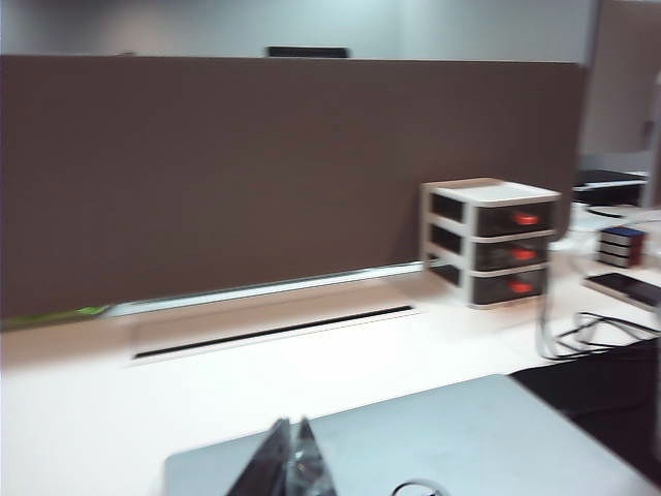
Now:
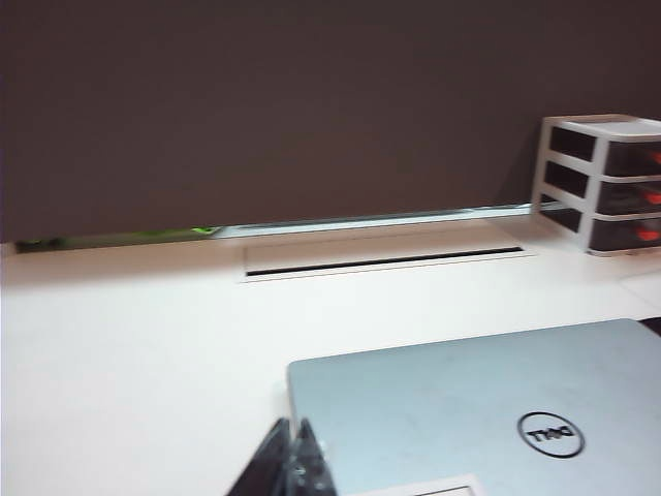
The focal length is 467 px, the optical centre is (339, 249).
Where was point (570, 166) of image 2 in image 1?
[447, 228]
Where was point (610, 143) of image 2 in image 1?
[477, 208]
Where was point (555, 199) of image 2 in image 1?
[439, 257]
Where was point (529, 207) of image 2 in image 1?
[419, 264]
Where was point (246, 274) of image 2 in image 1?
[134, 356]
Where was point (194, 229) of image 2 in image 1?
[80, 310]
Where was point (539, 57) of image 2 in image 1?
[413, 131]
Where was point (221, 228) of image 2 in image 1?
[110, 307]
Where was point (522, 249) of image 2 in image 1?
[411, 307]
